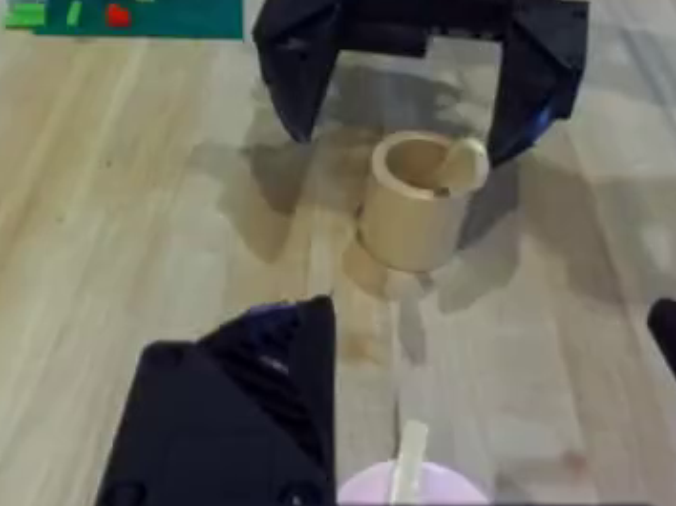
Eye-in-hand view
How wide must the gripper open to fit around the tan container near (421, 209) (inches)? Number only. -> 2.2
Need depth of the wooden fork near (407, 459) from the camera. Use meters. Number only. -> 0.310
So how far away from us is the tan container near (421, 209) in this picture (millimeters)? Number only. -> 367
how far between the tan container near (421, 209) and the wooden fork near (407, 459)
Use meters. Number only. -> 0.130
